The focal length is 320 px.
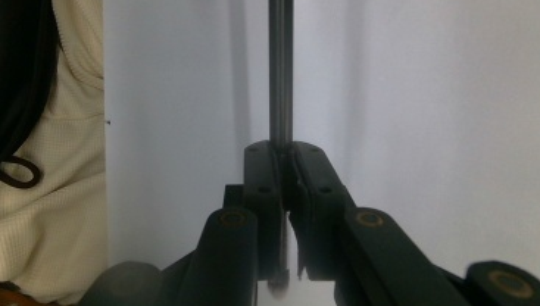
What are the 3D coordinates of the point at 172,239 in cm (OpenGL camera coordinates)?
(-5.1, -4.5, -16.7)

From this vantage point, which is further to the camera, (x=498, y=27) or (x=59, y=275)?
(x=59, y=275)

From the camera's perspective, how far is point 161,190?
0.537 feet

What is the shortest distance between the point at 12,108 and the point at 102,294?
227 mm

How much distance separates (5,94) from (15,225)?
0.296 ft

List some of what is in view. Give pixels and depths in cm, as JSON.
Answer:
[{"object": "rod", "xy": [281, 61], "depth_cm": 8.0}]

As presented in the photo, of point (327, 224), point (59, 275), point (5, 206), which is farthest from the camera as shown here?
point (59, 275)

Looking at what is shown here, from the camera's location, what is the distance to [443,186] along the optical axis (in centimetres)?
16.4

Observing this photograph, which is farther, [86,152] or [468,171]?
[86,152]

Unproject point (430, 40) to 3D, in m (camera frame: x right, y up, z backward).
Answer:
(0.076, 0.054, -0.155)

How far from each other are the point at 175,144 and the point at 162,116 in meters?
0.016

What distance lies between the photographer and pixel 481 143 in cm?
16.1

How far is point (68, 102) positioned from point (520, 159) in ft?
0.991

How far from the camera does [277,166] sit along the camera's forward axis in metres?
0.091

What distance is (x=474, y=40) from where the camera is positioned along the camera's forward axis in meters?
0.155

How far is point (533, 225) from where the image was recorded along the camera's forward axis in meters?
0.166

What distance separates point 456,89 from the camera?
158 millimetres

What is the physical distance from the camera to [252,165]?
9.1cm
